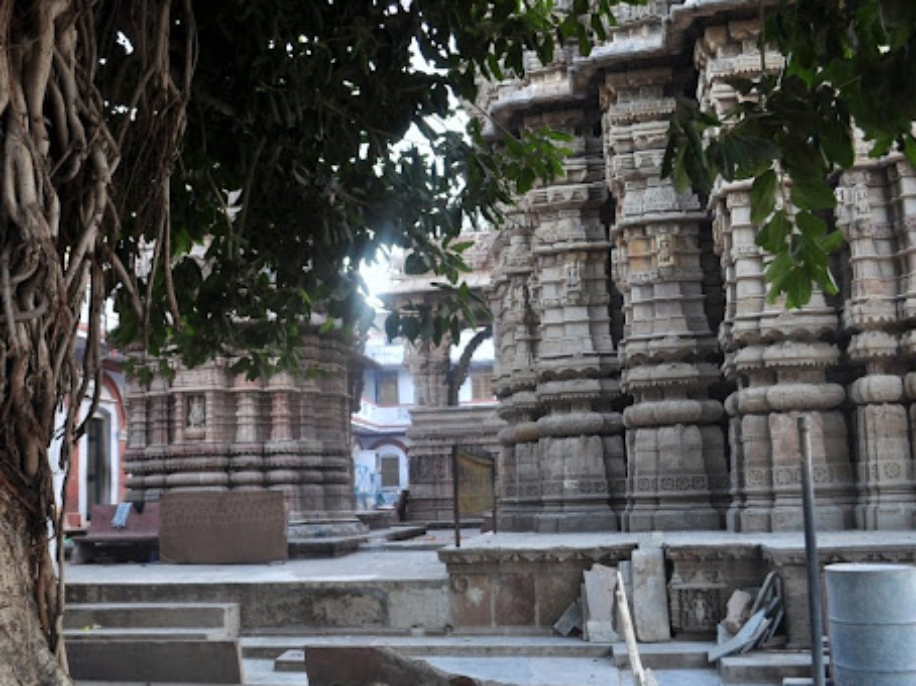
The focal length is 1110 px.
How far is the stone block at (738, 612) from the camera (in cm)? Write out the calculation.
Edge pixels: (744, 589), (731, 635)
Real span ≈ 31.1 cm
Apparent span = √((744 − 731)² + (635 − 589)²) = 48 px
Distance = focal length × real span / apparent span = 1110 × 31.1 / 48 = 719.2 cm
